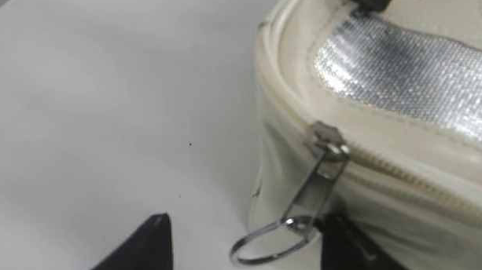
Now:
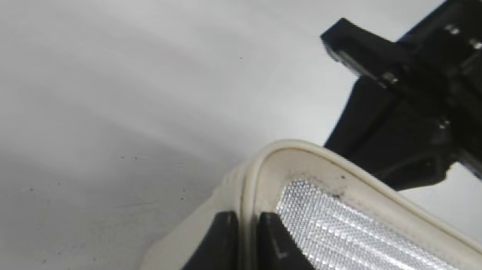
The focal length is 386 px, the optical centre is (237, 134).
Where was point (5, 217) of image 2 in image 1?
[206, 56]
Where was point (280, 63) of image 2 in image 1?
out of view
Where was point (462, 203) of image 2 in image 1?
out of view
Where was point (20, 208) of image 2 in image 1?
[215, 52]
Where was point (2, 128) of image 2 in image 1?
[201, 6]
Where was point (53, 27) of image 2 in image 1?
out of view
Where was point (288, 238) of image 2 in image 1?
on the gripper
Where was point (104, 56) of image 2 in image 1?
out of view
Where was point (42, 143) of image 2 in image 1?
[228, 14]
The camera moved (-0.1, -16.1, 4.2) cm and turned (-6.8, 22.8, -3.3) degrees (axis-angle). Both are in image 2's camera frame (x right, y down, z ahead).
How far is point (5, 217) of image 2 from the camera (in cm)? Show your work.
Match in image 1: (206, 56)
Lens distortion: small
Without the rotation = (206, 56) rotated by (6.8, -22.8, 3.3) degrees = (40, -13)
Disparity in y = -13 - 217 = -230 px
Pixels from centre = -13 - 134 = -147 px
Depth = (focal length * move down - pixels from centre * move ahead) / disparity = (386 * (-16.1) - (-147) * 4.2) / (-230) = (-6214.6 - (-617.4)) / (-230) = -5597.2 / (-230) = 24.3 cm
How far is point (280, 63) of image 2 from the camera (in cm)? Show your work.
Match in image 1: out of view, so can't triangulate
Depth by eye ~ 37.9 cm
